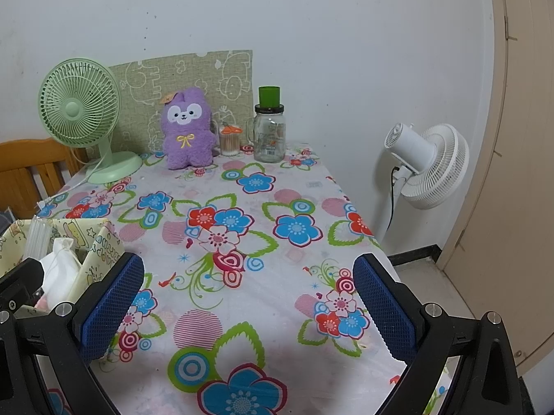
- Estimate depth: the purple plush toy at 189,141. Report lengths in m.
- 0.611 meters
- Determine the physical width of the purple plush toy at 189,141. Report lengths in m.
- 0.126 meters
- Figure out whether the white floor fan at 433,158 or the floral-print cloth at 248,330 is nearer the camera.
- the floral-print cloth
